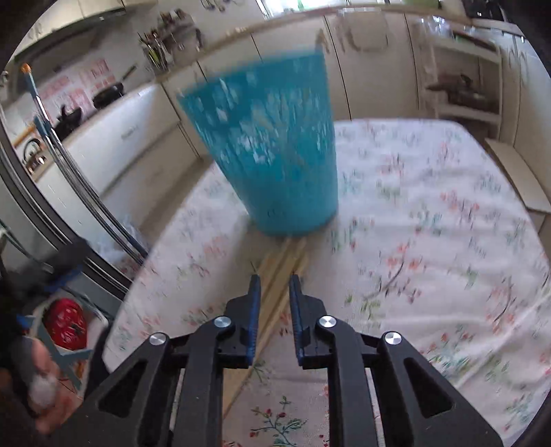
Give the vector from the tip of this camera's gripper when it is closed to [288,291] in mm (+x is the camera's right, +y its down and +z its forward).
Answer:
(9, 16, 49)

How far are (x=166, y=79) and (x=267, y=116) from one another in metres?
1.407

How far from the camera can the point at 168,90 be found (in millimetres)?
1026

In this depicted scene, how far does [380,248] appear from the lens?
0.176 meters

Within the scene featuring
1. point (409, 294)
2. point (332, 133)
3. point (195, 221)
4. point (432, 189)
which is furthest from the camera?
point (195, 221)

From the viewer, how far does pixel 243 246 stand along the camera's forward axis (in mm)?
228

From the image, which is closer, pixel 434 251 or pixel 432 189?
pixel 434 251

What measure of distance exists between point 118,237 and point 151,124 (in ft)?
2.835

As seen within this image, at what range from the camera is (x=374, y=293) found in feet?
0.496

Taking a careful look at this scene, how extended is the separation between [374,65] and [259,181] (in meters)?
0.980

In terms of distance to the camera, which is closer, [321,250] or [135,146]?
[321,250]

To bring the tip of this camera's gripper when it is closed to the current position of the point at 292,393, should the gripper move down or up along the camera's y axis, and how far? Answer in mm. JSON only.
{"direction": "down", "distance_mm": 81}

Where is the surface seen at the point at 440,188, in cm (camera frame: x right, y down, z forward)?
(19.5, -5.0, 19.1)

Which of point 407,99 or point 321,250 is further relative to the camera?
point 407,99

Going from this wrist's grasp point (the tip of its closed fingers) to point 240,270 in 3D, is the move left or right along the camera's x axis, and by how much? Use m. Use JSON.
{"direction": "left", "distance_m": 0.036}

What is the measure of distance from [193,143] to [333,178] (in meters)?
1.464

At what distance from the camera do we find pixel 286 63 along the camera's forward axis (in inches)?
3.98

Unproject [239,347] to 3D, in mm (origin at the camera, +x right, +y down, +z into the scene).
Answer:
(-13, 42, 67)

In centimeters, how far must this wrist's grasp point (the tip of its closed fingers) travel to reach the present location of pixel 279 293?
5.3

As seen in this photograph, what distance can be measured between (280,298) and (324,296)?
37 mm

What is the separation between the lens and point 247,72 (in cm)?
9.9

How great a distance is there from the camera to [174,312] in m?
0.196

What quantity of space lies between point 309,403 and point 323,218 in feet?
0.541

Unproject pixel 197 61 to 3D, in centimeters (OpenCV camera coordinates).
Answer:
(-44.6, -96.3, 84.6)

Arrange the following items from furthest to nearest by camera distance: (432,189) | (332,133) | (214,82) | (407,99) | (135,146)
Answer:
(135,146)
(407,99)
(432,189)
(332,133)
(214,82)

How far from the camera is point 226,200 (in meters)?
0.296

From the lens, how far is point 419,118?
0.750 m
